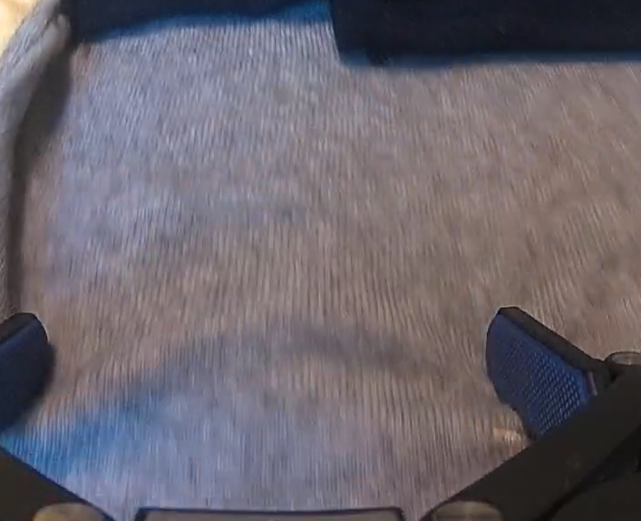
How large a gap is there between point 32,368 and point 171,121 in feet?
0.276

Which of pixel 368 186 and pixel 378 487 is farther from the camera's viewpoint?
pixel 368 186

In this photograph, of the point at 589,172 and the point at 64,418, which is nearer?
the point at 64,418

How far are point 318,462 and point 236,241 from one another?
57 millimetres

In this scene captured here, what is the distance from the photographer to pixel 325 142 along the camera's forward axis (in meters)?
0.182

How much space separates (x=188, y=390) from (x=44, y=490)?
0.232 ft

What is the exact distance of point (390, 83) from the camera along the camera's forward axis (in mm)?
200

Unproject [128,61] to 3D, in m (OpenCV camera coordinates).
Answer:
(-0.059, -0.061, 0.196)

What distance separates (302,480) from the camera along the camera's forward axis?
0.424 ft

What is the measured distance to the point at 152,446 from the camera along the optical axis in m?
0.130

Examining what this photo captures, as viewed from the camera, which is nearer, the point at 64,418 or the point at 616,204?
the point at 64,418

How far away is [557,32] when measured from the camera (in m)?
0.213

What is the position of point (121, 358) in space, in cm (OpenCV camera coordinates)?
(-4.2, 2.2, 14.1)

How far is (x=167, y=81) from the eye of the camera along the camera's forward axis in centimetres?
19.2

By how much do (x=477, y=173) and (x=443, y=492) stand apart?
0.088 m

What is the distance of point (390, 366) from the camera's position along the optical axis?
0.474 feet

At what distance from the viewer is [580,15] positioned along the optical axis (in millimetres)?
218
